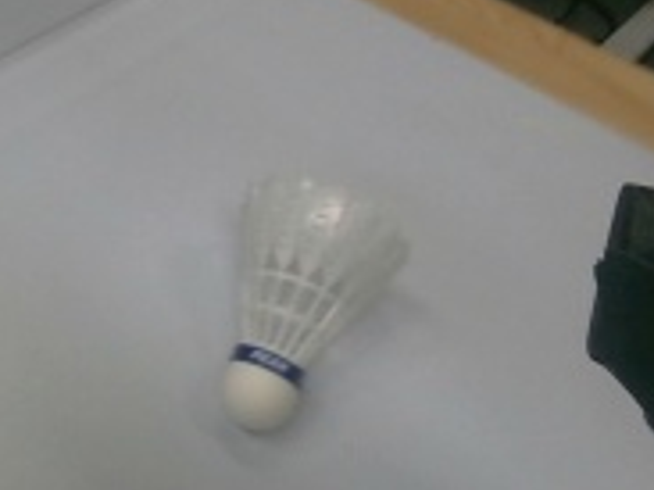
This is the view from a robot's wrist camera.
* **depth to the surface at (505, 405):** 29.4 centimetres
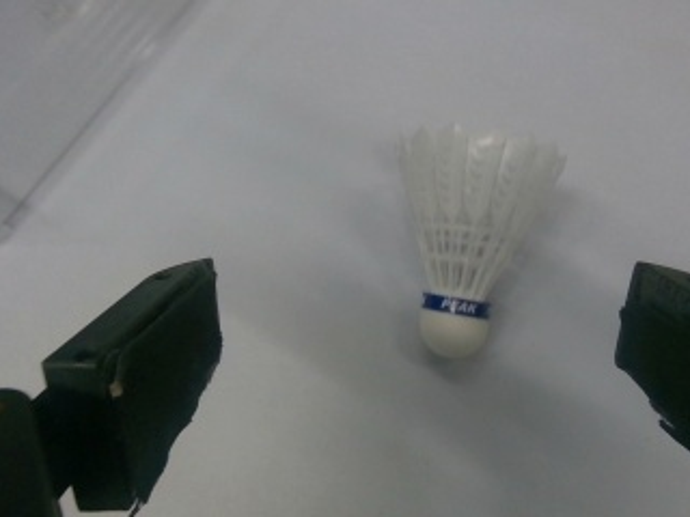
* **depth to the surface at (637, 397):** 16.7 centimetres
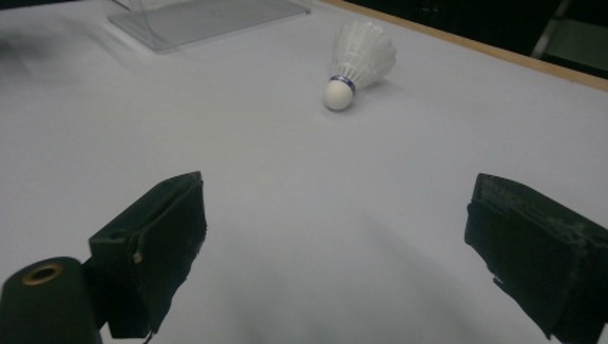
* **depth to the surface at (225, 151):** 22.8 centimetres
